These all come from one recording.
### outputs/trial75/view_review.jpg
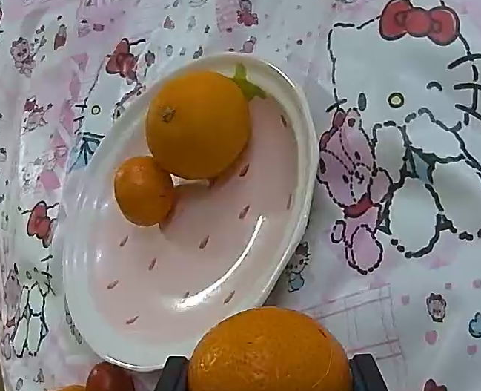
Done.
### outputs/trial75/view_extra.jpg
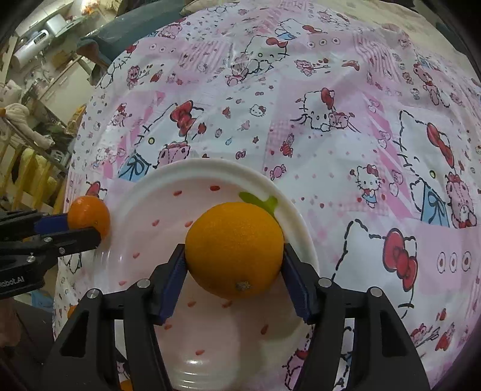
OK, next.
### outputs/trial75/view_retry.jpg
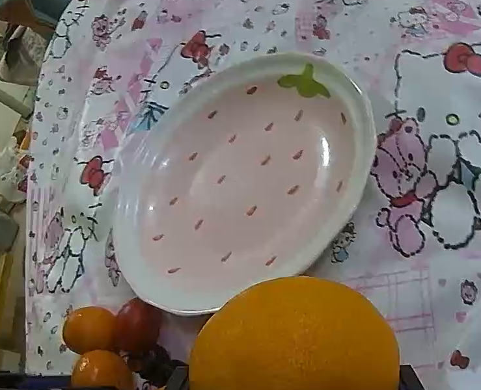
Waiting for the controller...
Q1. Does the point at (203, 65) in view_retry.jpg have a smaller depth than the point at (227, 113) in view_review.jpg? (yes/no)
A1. no

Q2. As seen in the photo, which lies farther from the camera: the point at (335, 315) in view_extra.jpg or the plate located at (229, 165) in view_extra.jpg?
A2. plate located at (229, 165) in view_extra.jpg

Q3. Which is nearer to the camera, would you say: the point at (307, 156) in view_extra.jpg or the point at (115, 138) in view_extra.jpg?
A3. point at (307, 156) in view_extra.jpg

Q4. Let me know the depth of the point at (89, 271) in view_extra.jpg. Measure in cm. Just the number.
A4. 16.2

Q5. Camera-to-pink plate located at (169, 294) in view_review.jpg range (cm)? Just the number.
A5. 26.9

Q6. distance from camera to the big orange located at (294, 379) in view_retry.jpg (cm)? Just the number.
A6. 8.5

